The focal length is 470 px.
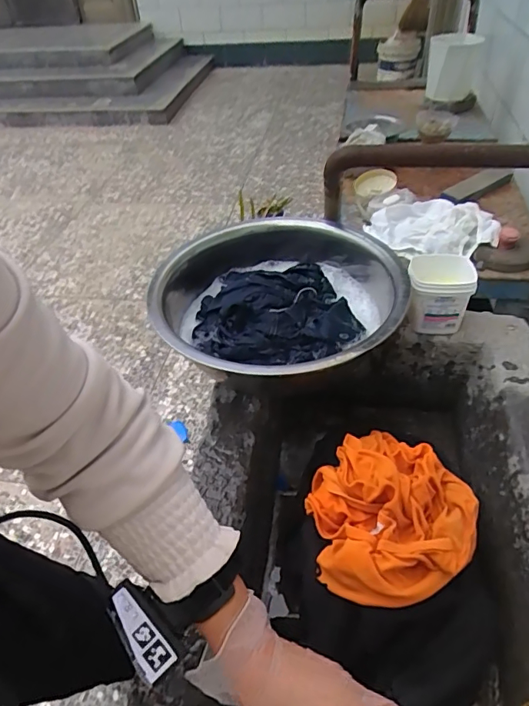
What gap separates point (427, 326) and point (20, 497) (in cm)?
128.0

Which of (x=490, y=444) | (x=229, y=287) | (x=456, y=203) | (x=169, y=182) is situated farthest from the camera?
(x=169, y=182)

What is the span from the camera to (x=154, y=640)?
13.10 inches

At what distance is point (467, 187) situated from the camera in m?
1.18

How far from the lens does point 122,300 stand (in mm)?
2068

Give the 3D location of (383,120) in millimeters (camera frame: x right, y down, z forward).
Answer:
(325, -637, 1298)

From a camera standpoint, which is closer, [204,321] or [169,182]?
[204,321]

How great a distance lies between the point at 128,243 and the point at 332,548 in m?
2.16

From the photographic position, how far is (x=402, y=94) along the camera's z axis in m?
1.75

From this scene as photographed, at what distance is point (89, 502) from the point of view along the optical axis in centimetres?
33.5

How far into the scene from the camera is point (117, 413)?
0.33 meters

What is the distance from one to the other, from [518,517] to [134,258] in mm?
2121

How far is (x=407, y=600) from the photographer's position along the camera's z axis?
1.564 feet

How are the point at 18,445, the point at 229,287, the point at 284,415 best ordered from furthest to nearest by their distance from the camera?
the point at 284,415 → the point at 229,287 → the point at 18,445

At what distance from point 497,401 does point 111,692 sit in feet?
3.36

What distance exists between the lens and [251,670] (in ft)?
1.09

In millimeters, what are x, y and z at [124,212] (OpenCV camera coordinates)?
(-754, -754, 2545)

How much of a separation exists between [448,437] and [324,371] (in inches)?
15.77

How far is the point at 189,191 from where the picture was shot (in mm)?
2694

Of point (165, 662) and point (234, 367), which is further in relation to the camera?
point (234, 367)

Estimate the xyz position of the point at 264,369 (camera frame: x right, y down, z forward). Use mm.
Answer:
(0, 20, 576)

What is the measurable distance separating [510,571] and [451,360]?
32.5 centimetres

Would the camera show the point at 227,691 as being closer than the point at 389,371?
Yes
